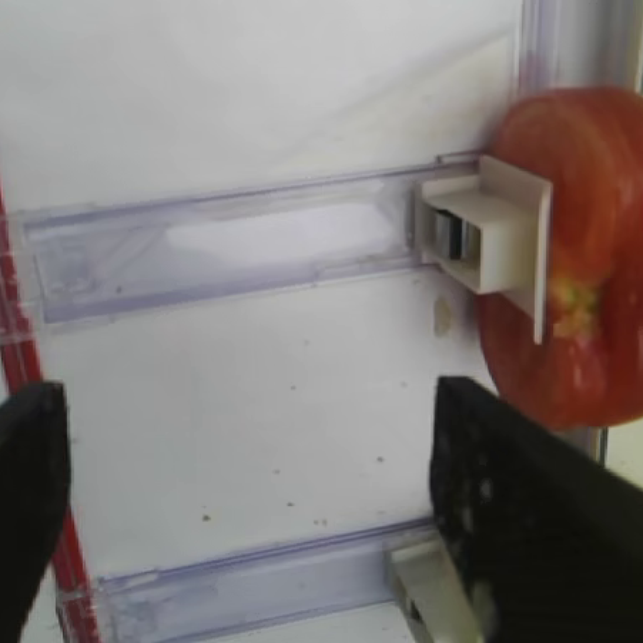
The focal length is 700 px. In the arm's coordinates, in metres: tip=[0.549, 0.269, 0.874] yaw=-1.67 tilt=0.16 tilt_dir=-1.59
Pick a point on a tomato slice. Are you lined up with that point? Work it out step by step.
Tomato slice: pixel (608, 361)
Going straight down, the gripper lands at: (195, 243)
Gap right in the image ≈ 0.098 m
Gap up in the image ≈ -0.017 m
Image right, in the arm's axes = (cos(yaw), sin(yaw)) = (cos(-1.67), sin(-1.67)) = (-0.099, -0.995)
Image up, in the arm's axes = (-sin(yaw), cos(yaw)) = (0.995, -0.099)
Move = gap right * image right + gap up * image up = 0.098 * (-0.099, -0.995) + (-0.017) * (0.995, -0.099) = (-0.027, -0.096) m
New position = tip + move = (0.549, 0.269) + (-0.027, -0.096) = (0.522, 0.173) m
Distance to move = sqrt((-0.027)^2 + (-0.096)^2) = 0.100 m
Lined up (within 0.02 m)? 0.100 >= 0.02, so no
